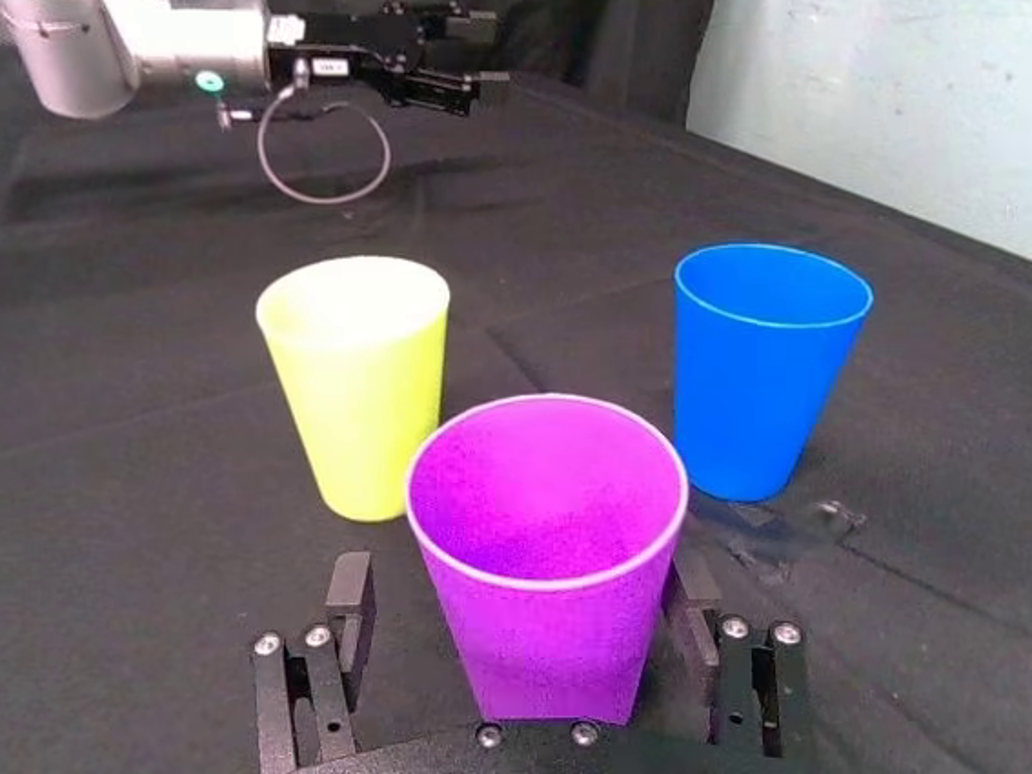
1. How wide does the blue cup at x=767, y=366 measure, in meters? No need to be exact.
0.05
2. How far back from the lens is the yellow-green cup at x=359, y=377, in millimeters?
217
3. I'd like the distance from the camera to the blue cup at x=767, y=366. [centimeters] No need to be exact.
23
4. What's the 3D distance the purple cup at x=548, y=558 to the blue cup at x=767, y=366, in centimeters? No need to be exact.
10
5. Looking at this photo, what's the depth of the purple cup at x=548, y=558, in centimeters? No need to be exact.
19
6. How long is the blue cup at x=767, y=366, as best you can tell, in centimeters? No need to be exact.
9
